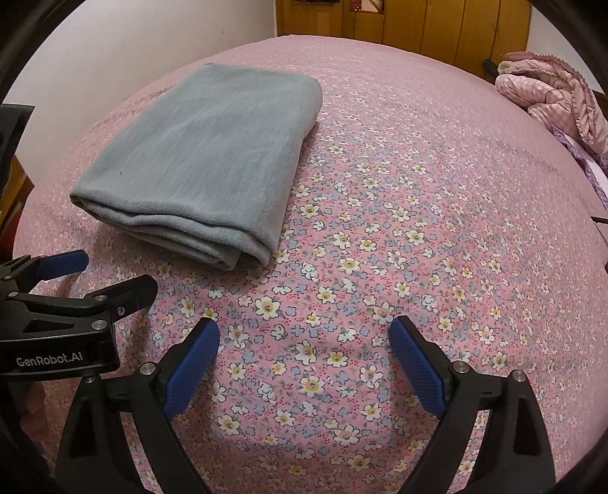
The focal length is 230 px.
Operator: Tell me how far into the scene the point at column 433, row 285 sits, measured from the camera. (in centimetres) Reply in plain English.
Robot: The point at column 433, row 285 has a depth from the camera of 10.8 cm.
Operator: please estimate depth for the point at column 259, row 84
(in centimetres) Reply in plain English.
Robot: Looking through the camera, the point at column 259, row 84 is about 14.6 cm away.
Operator: From where this photo was taken, how far away is the point at column 330, row 157, in centimetres? Reply in plain English.
Robot: From the lens, the point at column 330, row 157 is about 15.9 cm away.
Operator: Along the viewing direction, how far away is the point at column 326, row 93, in centimetres? Reply in plain English.
Robot: From where the picture was taken, the point at column 326, row 93 is about 23.4 cm away.
Operator: Distance, the point at column 259, row 84 to the point at column 279, row 172, in centimetres? Reply in plain English.
Robot: In the real scene, the point at column 259, row 84 and the point at column 279, row 172 are separated by 10.1 cm, point to point.
Operator: Give me the depth of the point at column 279, row 172. (in centimetres) Reply in plain English.
Robot: The distance between the lens and the point at column 279, row 172 is 11.3 cm.
